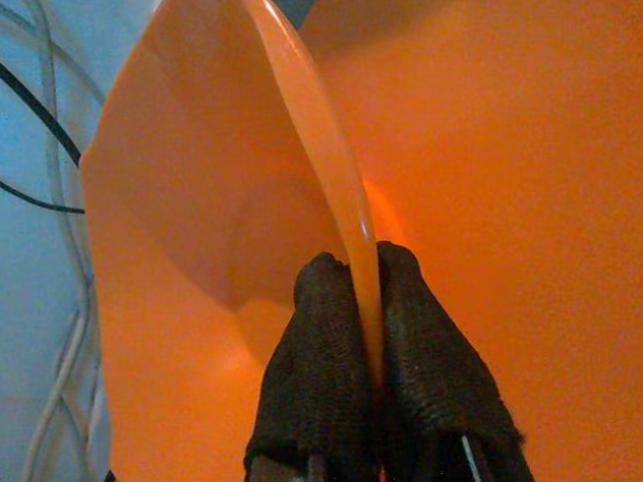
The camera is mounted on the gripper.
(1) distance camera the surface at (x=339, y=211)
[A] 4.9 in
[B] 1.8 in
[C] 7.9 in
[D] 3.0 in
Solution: [D]
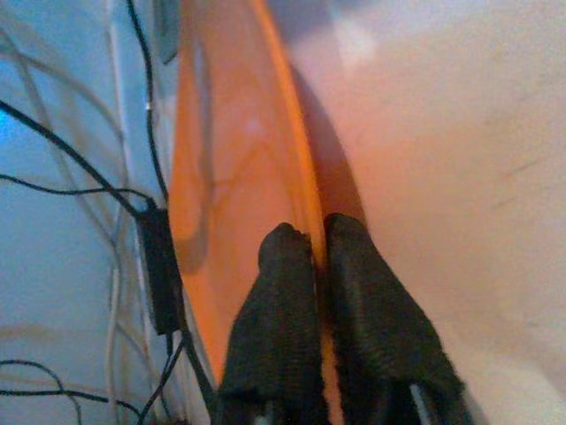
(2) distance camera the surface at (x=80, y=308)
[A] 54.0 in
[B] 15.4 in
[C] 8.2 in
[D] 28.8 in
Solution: [B]
